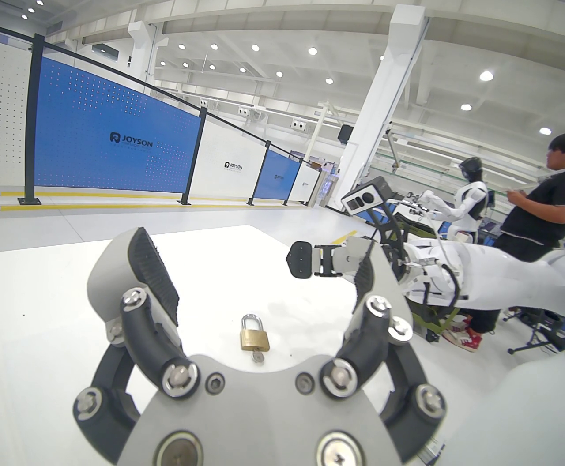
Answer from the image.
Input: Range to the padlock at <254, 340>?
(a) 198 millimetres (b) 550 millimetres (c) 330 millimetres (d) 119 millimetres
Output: c
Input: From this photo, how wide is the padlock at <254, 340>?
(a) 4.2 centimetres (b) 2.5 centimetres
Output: a
